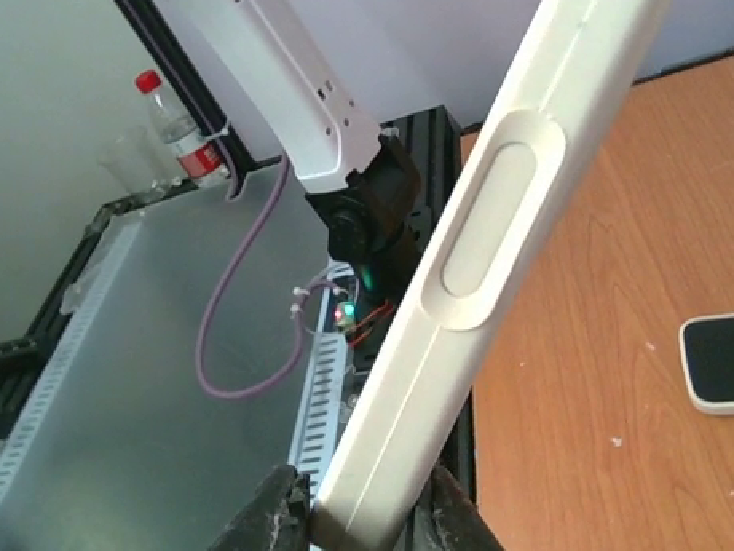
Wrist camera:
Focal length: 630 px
From the lens, the surface at (40, 26) is about 88.3 centimetres away.
The vector from the surface at (40, 26) to the surface at (554, 363) has a length of 84.9 centimetres.
A straight line from the surface at (508, 58) to the surface at (611, 473) would be 52.0 centimetres long.
The distance between the lens and the surface at (479, 293) is 7.7 centimetres.
The surface at (611, 473) appears at a camera distance of 40.6 centimetres.
